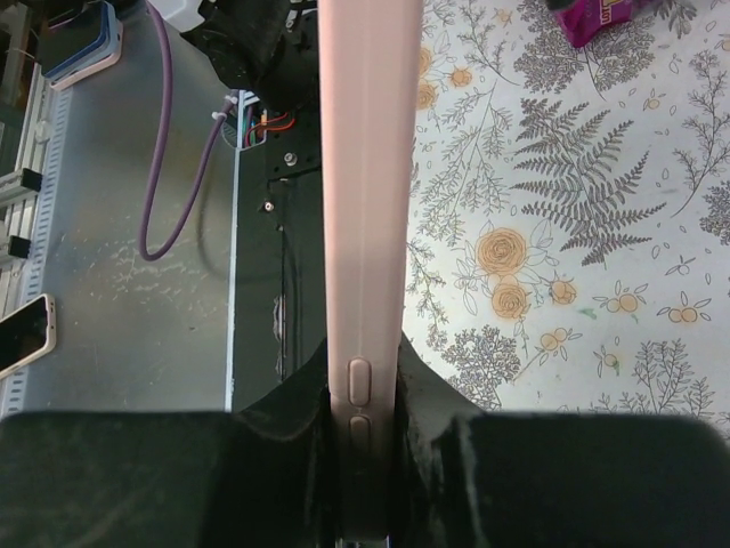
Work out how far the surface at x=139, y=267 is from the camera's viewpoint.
That's 53.5 cm.
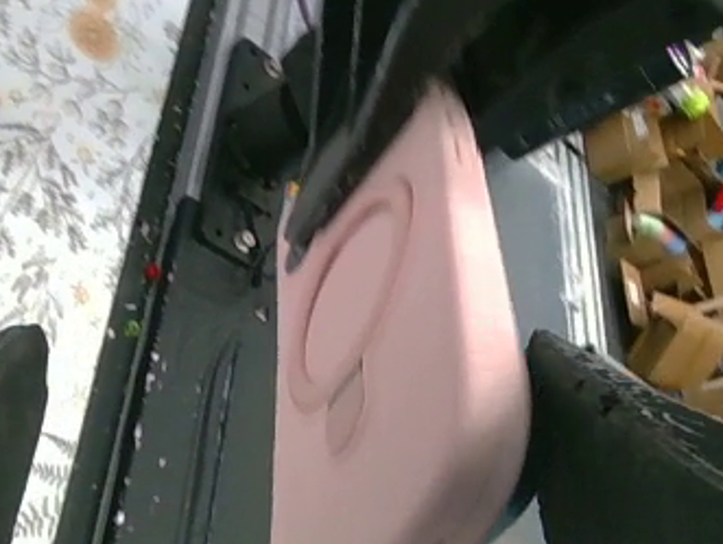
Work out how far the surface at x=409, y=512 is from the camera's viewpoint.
That's 12.9 cm.
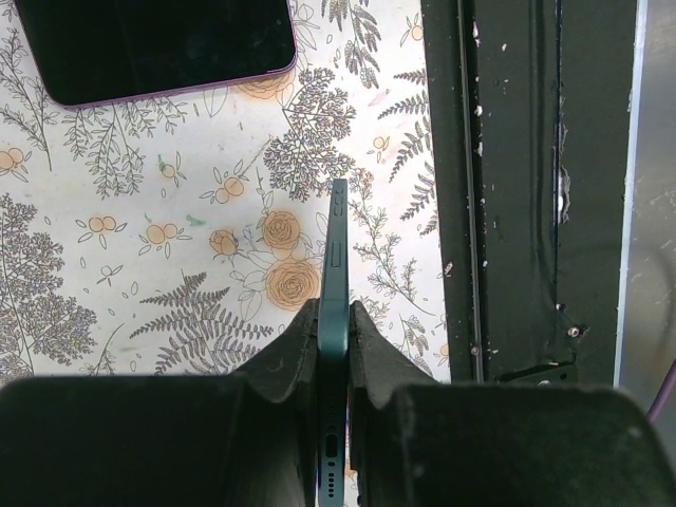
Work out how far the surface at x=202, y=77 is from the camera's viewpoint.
That's 24.3 cm.
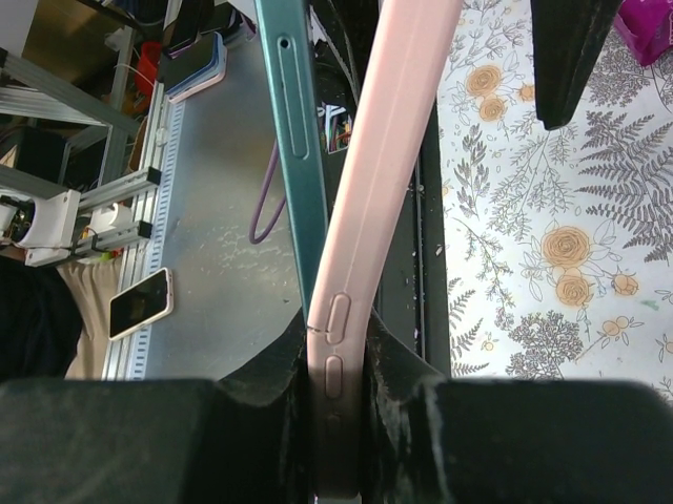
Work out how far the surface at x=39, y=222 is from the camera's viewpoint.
That's 84.2 cm.
